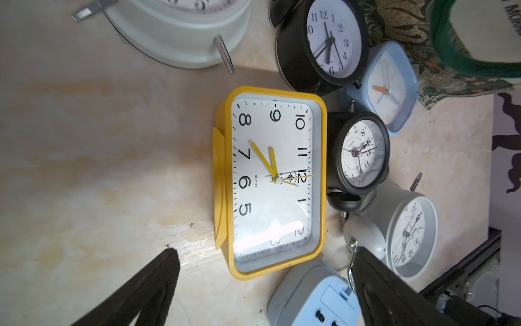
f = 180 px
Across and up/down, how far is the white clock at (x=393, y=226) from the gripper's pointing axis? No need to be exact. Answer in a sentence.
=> Aligning the claw with the white clock at (x=393, y=226) in the gripper's own frame takes 14 cm right and 7 cm down.
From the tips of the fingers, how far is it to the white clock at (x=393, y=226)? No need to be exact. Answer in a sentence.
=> Measured at the fingertips, my distance to the white clock at (x=393, y=226) is 18 cm.
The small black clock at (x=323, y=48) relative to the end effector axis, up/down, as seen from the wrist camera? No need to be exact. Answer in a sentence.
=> Viewed through the wrist-mounted camera, the small black clock at (x=323, y=48) is displaced vertically from the gripper's boresight by 10 cm up.
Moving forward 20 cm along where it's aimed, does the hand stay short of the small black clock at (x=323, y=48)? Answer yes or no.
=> no
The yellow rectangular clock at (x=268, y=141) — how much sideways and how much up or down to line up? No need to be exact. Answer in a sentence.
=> For the TCP to aim directly at the yellow rectangular clock at (x=268, y=141), the required in-plane correction is 1 cm right and 3 cm up.
